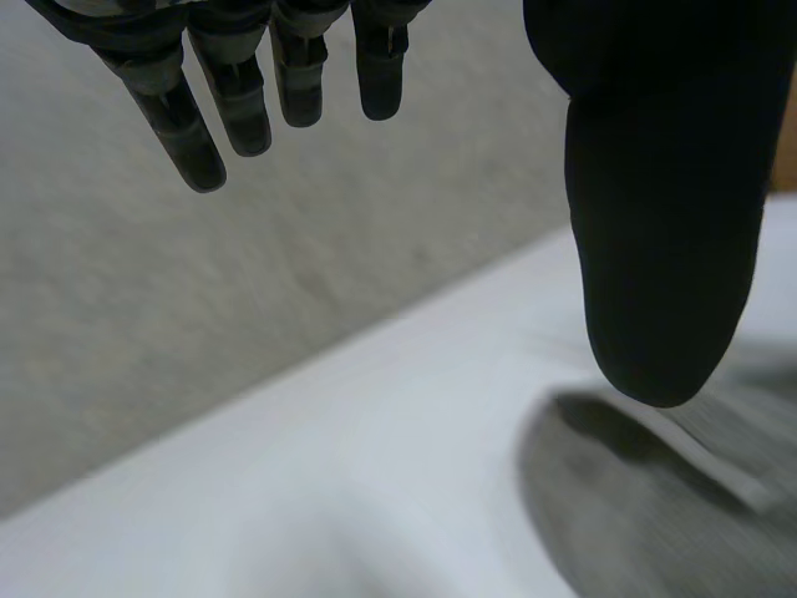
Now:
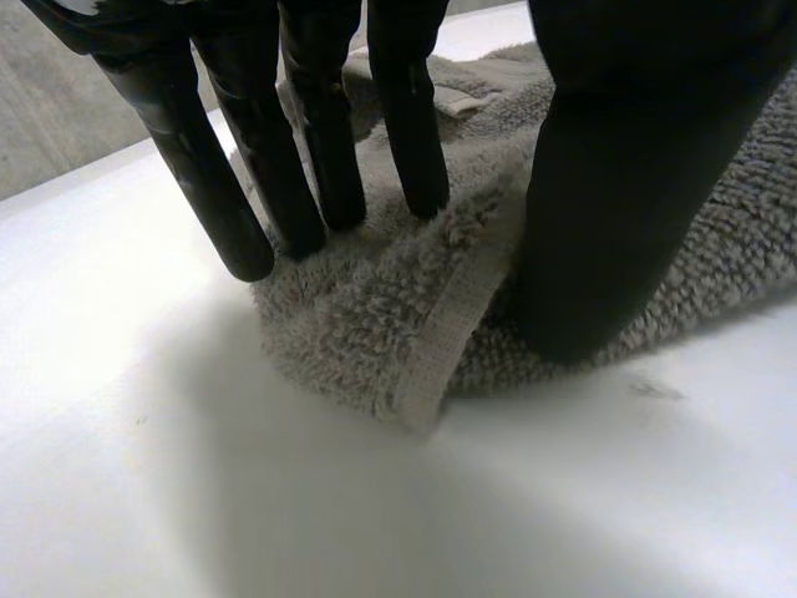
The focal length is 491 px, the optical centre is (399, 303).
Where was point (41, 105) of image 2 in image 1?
[291, 290]
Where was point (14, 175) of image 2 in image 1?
[266, 344]
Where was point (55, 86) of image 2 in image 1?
[302, 275]
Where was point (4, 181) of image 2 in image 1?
[259, 349]
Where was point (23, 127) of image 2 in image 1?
[277, 308]
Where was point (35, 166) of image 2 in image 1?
[280, 336]
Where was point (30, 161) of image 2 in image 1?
[277, 332]
